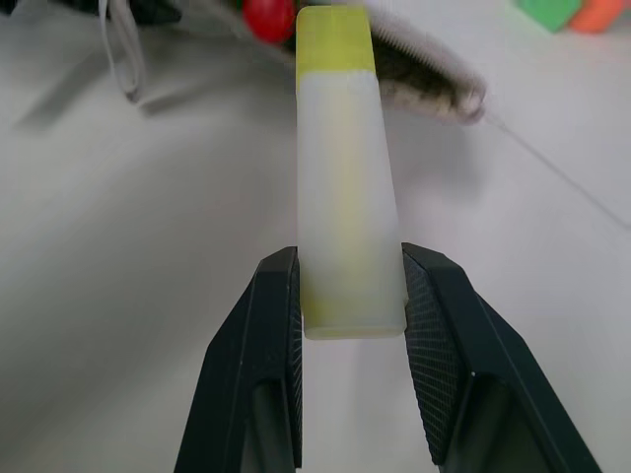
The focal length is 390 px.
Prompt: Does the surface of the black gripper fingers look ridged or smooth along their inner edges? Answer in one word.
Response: Ridged

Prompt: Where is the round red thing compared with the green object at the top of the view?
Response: The round red thing is to the left of the green object.

Prompt: What's the depth of the surface at (455, 211) in this frame?
Response: About 22.5 cm from the camera.

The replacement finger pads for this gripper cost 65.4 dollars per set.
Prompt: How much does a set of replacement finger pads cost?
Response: 65.4 dollars

Prompt: I want to know how far the spot near (341, 177) is from the camera.
Response: I'd estimate 9.6 cm.

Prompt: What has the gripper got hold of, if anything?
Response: It is holding a pale, whitish block-like object with a yellow end.

